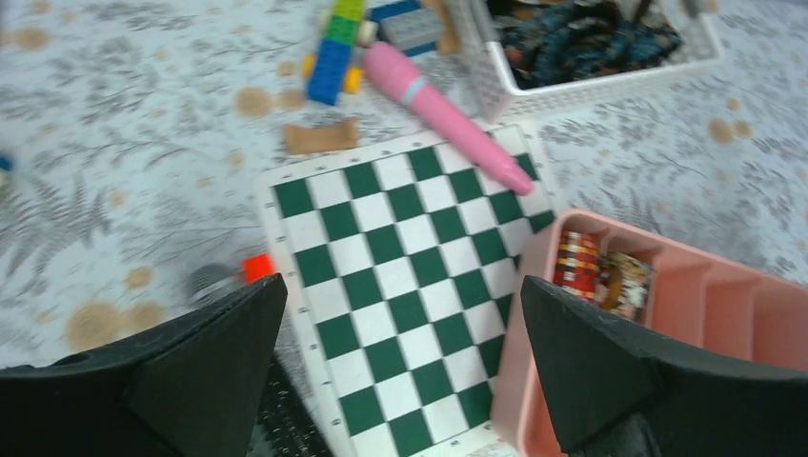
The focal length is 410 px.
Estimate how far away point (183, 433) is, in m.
0.083
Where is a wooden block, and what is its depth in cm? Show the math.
Pixel: (334, 137)
Opposite edges: (284, 140), (357, 132)
Size in pixels = √((357 − 284)² + (140 − 132)²) = 73 px
Actual size ≈ 7.5 cm
Depth = focal length × actual size ÷ size in pixels = 410 × 7.5 ÷ 73 = 42.1 cm
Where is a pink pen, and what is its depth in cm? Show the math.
Pixel: (391, 70)
Opposite edges: (369, 50), (522, 195)
Size in pixels = √((522 − 369)² + (195 − 50)²) = 211 px
Actual size ≈ 23.0 cm
Depth = focal length × actual size ÷ size in pixels = 410 × 23.0 ÷ 211 = 44.7 cm
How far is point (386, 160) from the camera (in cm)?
45.4
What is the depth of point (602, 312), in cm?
10.5
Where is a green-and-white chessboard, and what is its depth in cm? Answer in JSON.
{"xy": [399, 232], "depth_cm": 43.8}
